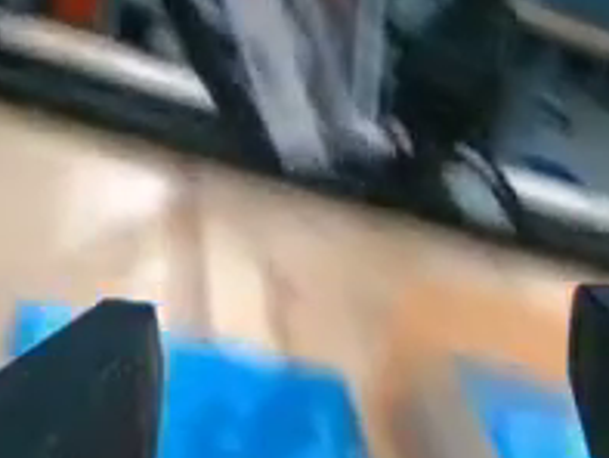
**distance from the spot at pixel [499, 91] to the spot at pixel [440, 369]? (Unit: cm)**
around 30.8 centimetres

**For this photo, is the spot at pixel [289, 428] or the spot at pixel [499, 91] closer to the camera?**
the spot at pixel [289, 428]

**I'd like to know which is nearer the camera: the spot at pixel [440, 369] or the spot at pixel [190, 267].**
the spot at pixel [440, 369]

**From where this photo was taken, how far away is the spot at pixel [335, 258]? (Unit: cm)**
around 68.6 centimetres

**Give the depth of the spot at pixel [211, 394] relative to the camera. (Unit: cm)**
around 48.8 centimetres

**In this picture, how far from the camera is the spot at pixel [187, 242]? (Unit: cm)**
around 63.0 centimetres

**distance from the spot at pixel [187, 242] to the spot at pixel [190, 267]? (Unit: cm)**
around 2.6 centimetres

